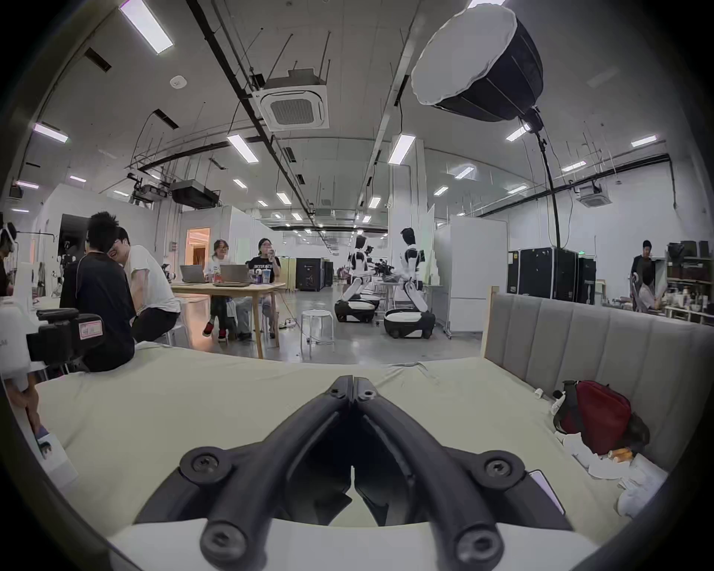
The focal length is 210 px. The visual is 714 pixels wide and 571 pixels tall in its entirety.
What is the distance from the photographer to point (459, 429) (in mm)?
454

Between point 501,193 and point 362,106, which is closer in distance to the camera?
point 362,106

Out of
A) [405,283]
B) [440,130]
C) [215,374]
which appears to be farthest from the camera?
[440,130]

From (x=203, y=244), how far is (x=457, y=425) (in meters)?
7.836

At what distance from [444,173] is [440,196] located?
812mm

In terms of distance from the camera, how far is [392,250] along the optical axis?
574.1cm

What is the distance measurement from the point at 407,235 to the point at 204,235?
659.2 cm

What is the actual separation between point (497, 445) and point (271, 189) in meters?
8.122

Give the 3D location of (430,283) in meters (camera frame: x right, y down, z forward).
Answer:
(1.185, -0.045, 3.294)

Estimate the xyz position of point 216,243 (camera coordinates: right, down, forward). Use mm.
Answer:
(-1836, -553, 2343)

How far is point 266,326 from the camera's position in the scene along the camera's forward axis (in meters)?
2.441

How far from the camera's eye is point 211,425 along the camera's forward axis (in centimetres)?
40.1

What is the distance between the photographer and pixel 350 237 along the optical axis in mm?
7772

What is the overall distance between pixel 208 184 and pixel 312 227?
417.8 cm

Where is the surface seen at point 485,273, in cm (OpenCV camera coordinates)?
(186.1, -18.7, 271.7)

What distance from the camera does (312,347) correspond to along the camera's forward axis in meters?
2.354

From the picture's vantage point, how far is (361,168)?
257.57 inches

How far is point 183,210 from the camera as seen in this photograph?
18.059 ft

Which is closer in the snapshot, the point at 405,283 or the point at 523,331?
the point at 523,331

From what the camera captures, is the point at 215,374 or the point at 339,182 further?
the point at 339,182

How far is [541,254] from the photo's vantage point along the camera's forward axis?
2.792 meters

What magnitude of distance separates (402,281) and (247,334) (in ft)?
7.105

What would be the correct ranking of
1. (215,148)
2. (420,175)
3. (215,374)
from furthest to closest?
(420,175) > (215,148) > (215,374)
